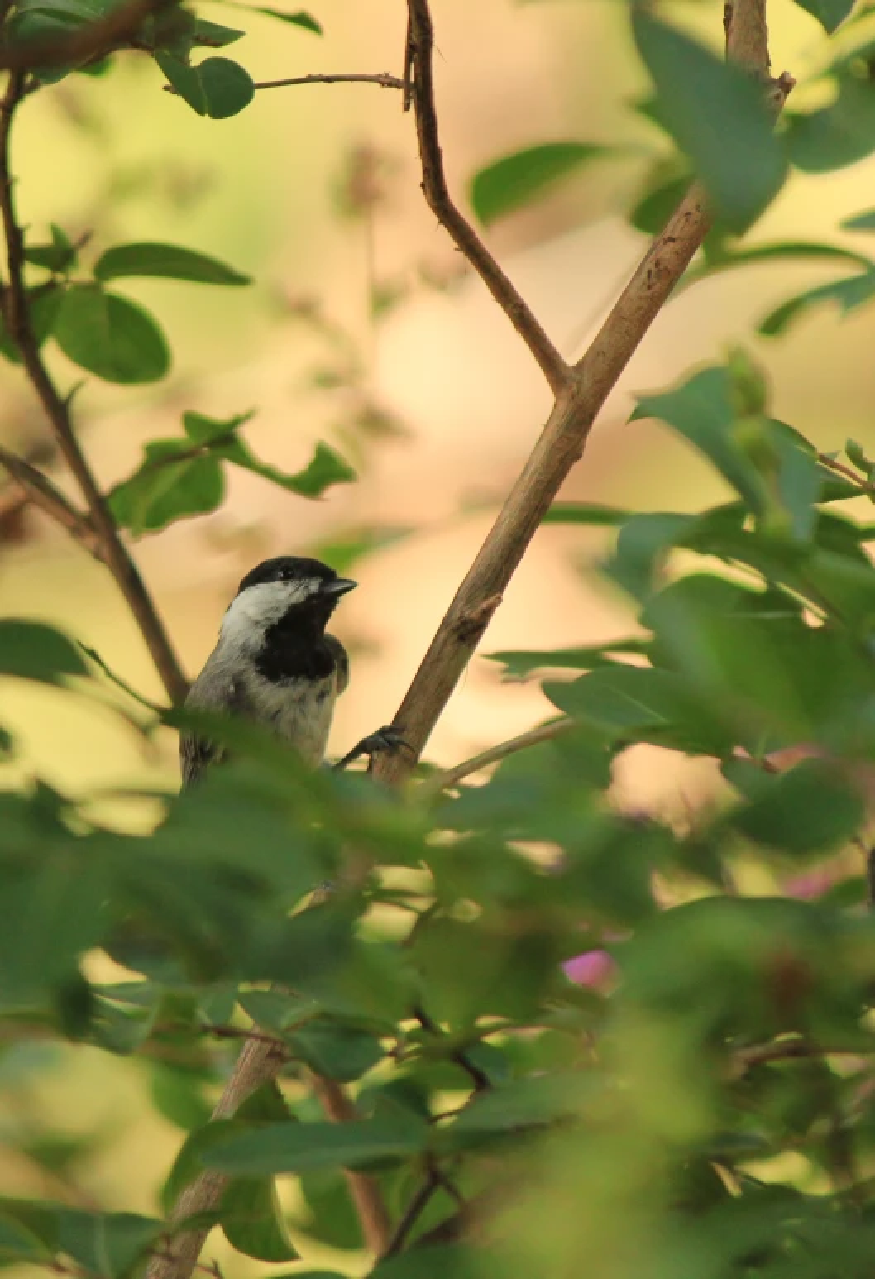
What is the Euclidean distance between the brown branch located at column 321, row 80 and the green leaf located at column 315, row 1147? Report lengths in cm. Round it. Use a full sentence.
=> From the brown branch located at column 321, row 80 to the green leaf located at column 315, row 1147 it is 35 cm.
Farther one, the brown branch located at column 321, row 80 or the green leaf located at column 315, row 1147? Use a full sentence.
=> Of the brown branch located at column 321, row 80 and the green leaf located at column 315, row 1147, the more distant from the viewpoint is the brown branch.
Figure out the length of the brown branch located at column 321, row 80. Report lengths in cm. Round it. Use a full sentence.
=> The longest side of the brown branch located at column 321, row 80 is approximately 7 cm.
